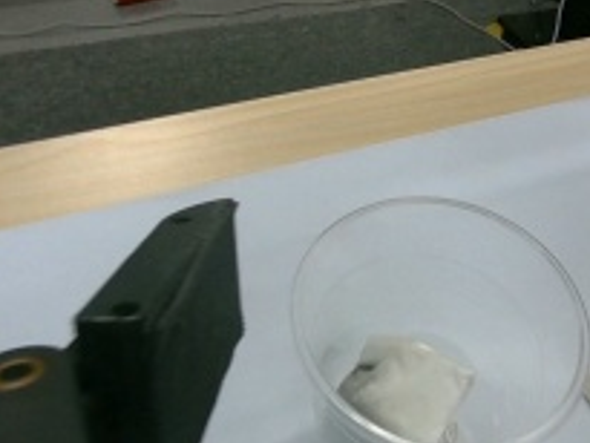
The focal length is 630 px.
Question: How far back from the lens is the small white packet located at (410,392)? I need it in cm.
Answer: 18.9cm.

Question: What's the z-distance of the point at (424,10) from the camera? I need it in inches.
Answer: 63.7in.

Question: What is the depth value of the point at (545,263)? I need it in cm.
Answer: 15.2cm.

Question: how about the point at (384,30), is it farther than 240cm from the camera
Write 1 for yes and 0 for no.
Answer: 0

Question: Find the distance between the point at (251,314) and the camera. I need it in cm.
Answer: 24.9cm.

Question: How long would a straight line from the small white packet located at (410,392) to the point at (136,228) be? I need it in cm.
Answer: 14.3cm.

